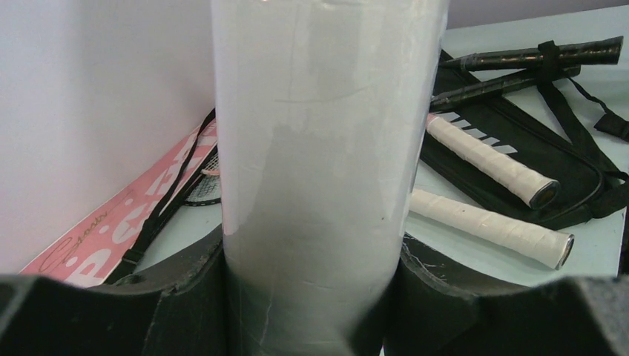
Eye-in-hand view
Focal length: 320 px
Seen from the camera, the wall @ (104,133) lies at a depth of 604 mm.
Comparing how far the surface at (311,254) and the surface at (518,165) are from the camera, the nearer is the surface at (311,254).
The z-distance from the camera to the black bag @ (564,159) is 317 mm.
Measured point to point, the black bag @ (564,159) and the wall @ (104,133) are 719 mm apart.
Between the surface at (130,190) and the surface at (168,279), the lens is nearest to the surface at (168,279).
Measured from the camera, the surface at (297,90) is 63 mm away.
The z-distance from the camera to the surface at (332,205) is 72 mm.
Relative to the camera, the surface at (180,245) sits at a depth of 462 mm.
